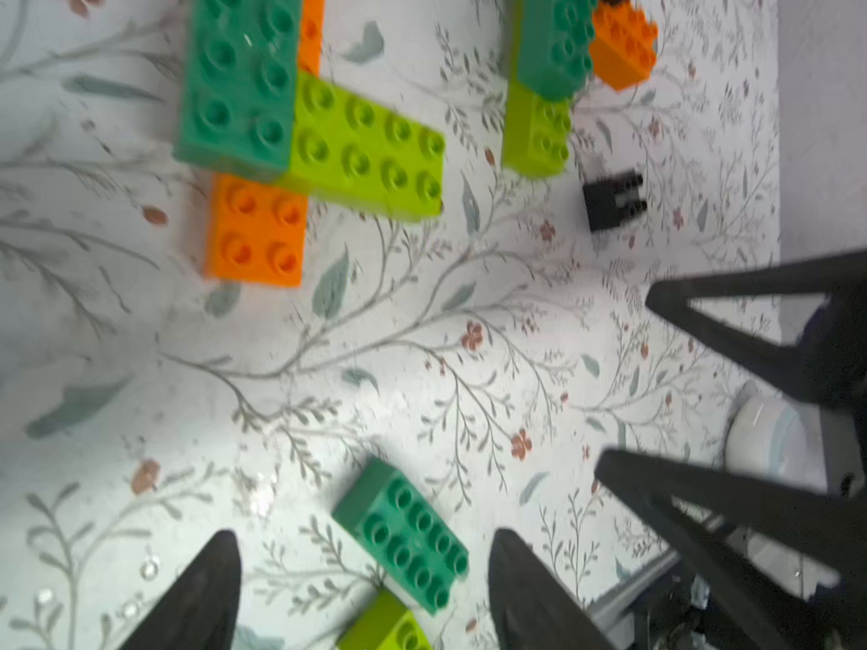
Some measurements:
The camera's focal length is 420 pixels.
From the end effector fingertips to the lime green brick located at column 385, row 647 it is 4.5 inches.
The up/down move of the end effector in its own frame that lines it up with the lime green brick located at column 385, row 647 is 4.3 inches down.
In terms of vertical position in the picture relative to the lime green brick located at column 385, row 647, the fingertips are further up.
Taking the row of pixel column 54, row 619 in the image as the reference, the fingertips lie above it.
